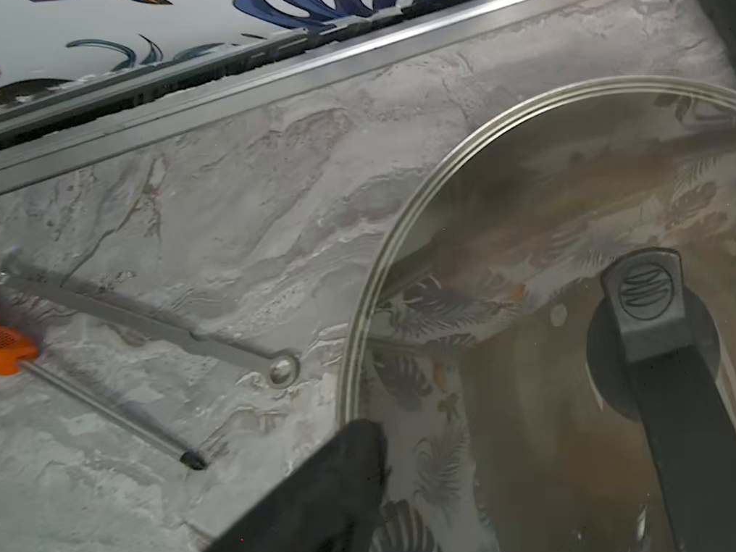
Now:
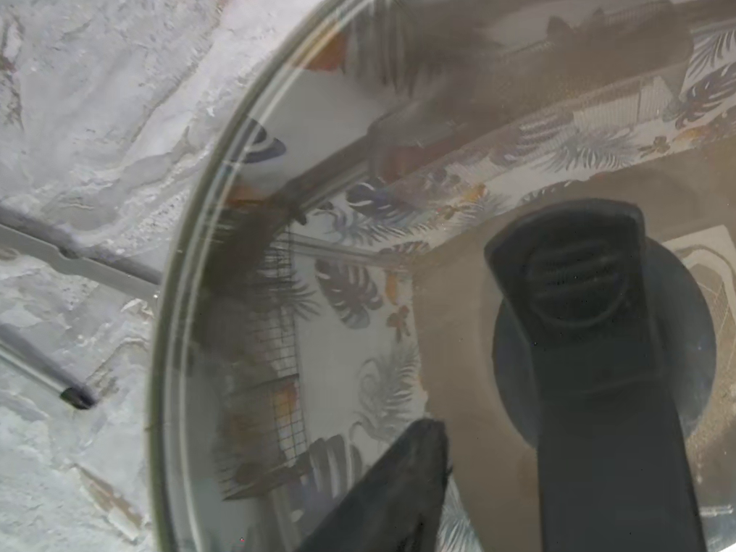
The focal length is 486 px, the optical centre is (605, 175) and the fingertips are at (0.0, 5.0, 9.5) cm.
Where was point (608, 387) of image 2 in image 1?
[671, 350]
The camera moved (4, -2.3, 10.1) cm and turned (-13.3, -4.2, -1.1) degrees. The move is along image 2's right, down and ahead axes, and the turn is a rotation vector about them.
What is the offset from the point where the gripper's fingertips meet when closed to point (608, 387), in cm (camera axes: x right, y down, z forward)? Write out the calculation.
In image 1: (671, 350)
Lens distortion: small
Corrected for the turn = (671, 350) rotated by (13.3, 4.2, 1.1) degrees = (701, 233)
Disparity in y = 233 - 387 = -154 px
Pixels from centre = 233 - 175 = 58 px
Depth = (focal length * move down - pixels from centre * move ahead) / disparity = (486 * (-2.3) - 58 * 10.1) / (-154) = (-1117.8 - 585.8) / (-154) = -1703.6 / (-154) = 11.1 cm
Right of the camera ≈ 0.1 cm
Down from the camera ≈ 4.5 cm
From the fingertips = (right, down, depth) - fingertips = (0.1, 4.5, 11.1) - (0.0, 5.0, 9.5) = (0.1, -0.5, 1.6) cm
Would closing now pinch that exact spot? no
